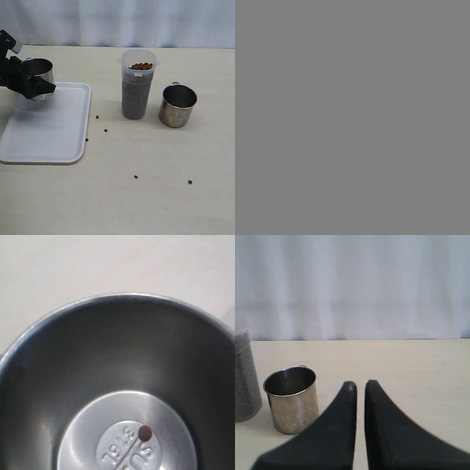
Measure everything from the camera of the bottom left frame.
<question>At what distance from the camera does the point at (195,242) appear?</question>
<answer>0.322 m</answer>
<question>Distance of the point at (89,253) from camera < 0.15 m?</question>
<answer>nope</answer>
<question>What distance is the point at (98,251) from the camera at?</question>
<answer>0.306 m</answer>
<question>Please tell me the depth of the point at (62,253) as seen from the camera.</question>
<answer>0.303 m</answer>
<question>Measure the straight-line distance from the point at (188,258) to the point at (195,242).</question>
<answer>0.038 m</answer>
